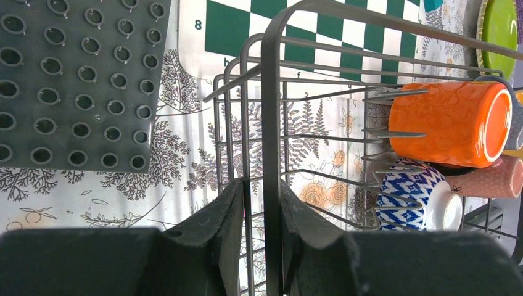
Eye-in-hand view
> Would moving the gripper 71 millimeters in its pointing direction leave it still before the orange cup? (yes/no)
yes
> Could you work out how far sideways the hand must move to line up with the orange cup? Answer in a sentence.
The sideways correction needed to align the end effector with the orange cup is 186 millimeters right.
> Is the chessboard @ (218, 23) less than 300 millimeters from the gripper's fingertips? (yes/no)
yes
